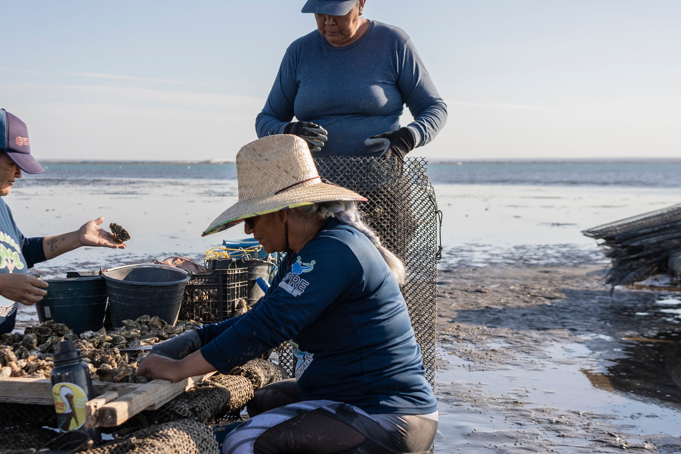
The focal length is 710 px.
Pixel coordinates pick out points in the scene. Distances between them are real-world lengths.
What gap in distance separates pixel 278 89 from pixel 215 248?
164 inches

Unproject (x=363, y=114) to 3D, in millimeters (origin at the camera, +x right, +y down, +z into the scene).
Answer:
(153, -769, 4884)

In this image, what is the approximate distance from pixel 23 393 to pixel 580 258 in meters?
14.1

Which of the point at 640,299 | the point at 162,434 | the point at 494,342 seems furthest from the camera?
the point at 640,299

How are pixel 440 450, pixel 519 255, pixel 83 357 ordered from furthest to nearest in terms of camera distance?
1. pixel 519 255
2. pixel 440 450
3. pixel 83 357

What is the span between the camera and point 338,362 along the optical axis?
11.0 ft

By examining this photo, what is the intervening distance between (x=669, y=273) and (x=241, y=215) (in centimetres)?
887

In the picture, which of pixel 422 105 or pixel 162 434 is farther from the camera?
pixel 422 105

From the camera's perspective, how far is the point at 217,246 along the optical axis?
382 inches

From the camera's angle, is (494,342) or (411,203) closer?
(411,203)

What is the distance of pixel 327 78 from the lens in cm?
484

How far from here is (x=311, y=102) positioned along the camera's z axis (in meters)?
4.89

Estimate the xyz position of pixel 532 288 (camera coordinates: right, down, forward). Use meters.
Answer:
(3.14, 1.01, 11.80)

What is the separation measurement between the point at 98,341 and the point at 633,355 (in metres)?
5.93

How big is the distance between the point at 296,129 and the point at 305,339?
1.71m

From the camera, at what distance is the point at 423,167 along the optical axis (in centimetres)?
500

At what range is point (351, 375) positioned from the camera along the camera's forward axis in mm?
3338

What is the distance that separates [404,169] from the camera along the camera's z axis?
16.0ft

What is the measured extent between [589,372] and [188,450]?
5.03 metres

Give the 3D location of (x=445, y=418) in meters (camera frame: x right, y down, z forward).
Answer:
(0.81, 1.49, 5.53)

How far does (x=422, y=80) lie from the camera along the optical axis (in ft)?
16.3

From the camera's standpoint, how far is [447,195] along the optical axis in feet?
124

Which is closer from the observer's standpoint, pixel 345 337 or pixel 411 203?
pixel 345 337
